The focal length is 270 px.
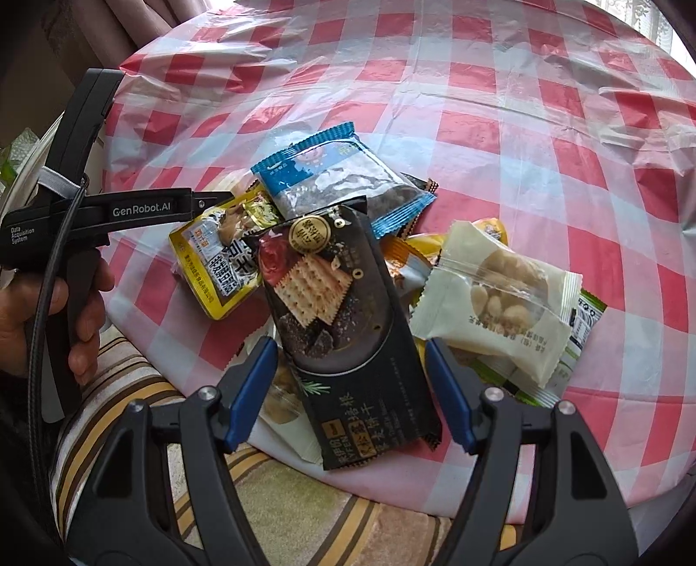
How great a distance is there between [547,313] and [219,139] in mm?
357

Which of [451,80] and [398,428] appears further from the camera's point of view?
[451,80]

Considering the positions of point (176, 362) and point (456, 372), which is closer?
point (456, 372)

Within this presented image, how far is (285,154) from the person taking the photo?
0.531 feet

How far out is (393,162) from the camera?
0.635 feet

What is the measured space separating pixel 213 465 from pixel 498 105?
1.068ft

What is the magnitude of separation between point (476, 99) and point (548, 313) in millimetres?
231

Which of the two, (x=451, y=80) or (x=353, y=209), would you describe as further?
(x=451, y=80)

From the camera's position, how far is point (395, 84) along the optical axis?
0.811ft

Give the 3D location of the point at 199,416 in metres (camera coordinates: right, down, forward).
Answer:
(-0.045, 0.042, 0.061)

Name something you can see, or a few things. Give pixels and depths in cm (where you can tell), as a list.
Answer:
- white nut packet (496,301): 11.1 cm
- blue packet (344,179): 14.9 cm
- striped cloth (279,514)
- long black cracker packet (335,314): 11.2 cm

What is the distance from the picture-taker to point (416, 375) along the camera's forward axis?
0.108m

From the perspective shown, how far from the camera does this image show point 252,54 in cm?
31.0

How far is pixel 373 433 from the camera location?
10.3cm

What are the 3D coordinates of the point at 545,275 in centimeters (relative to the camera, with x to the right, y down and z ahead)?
(9.6, 0.2, 10.8)

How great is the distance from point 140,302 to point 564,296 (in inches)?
12.64

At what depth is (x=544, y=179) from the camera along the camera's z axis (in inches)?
6.42

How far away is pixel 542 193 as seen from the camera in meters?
0.158
